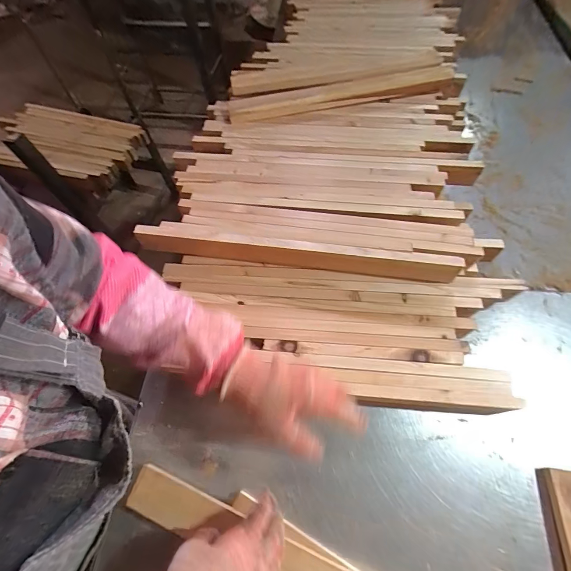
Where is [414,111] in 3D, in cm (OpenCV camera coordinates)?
(29.4, -39.8, 71.9)

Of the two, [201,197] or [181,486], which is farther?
[201,197]

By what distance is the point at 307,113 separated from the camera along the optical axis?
0.717 m

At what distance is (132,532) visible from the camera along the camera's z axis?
1.433 ft

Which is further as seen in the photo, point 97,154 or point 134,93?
point 134,93

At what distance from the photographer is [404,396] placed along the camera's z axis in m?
0.460

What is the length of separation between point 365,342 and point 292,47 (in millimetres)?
964

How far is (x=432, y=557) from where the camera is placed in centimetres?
42.6

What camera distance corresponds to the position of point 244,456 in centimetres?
47.8

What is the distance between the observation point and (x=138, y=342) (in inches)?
13.38

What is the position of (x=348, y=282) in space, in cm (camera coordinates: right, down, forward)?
(10.9, -0.6, 54.4)

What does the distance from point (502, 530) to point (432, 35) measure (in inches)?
49.85

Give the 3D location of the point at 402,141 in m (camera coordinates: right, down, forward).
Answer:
(0.246, -0.302, 0.662)

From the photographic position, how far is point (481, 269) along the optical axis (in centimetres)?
62.5

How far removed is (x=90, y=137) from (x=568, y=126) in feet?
5.043

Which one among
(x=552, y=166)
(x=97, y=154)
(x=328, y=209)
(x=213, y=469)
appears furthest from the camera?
(x=97, y=154)

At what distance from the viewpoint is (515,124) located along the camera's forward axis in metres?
0.853

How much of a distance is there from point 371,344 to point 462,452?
0.666 feet

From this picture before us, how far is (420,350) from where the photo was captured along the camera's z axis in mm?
488

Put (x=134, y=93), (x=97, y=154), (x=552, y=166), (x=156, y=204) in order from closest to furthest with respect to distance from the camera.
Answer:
1. (x=552, y=166)
2. (x=97, y=154)
3. (x=156, y=204)
4. (x=134, y=93)

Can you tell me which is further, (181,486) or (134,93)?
(134,93)

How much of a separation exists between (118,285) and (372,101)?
0.689 metres

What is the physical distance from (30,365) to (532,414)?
65.6cm
